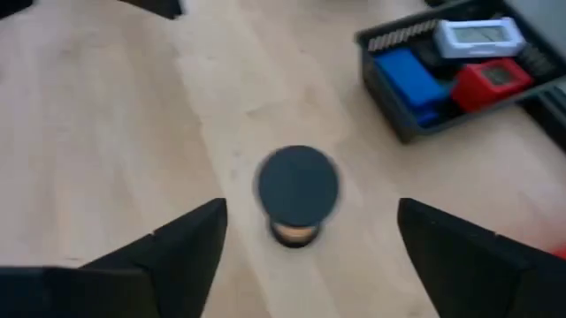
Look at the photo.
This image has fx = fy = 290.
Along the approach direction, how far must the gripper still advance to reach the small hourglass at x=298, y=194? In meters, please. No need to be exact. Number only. 0.04
